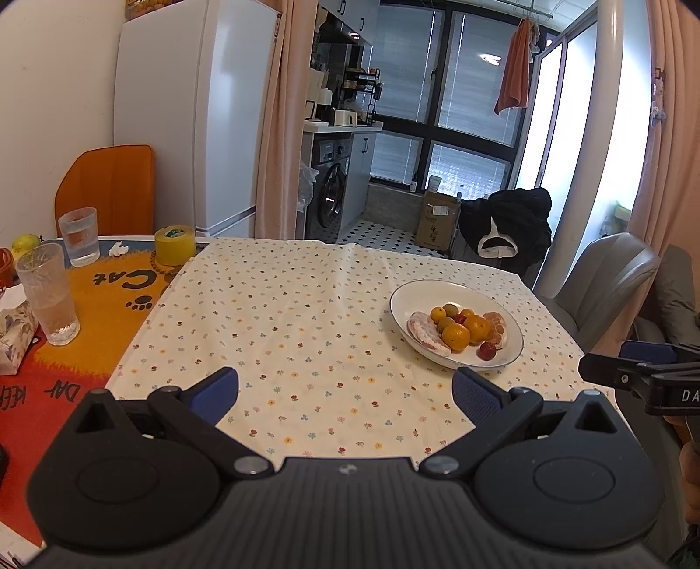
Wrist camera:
shallower of the orange cat-print mat located at (101, 289) and the spot at (309, 177) ... orange cat-print mat located at (101, 289)
camera-nearest of the spot at (383, 247) and the spot at (292, 114) ... spot at (292, 114)
Euclidean the orange cat-print mat located at (101, 289)–the spot at (96, 170) (cm) ... 79.8
measured depth of the spot at (466, 31) (cm) ... 202.7
the spot at (581, 75)/the spot at (199, 110) farther from lens ... spot at (581, 75)
est. distance the spot at (383, 247) to the spot at (581, 75) (cm) ... 195.7
camera depth of the spot at (96, 170) (cm) ... 87.4
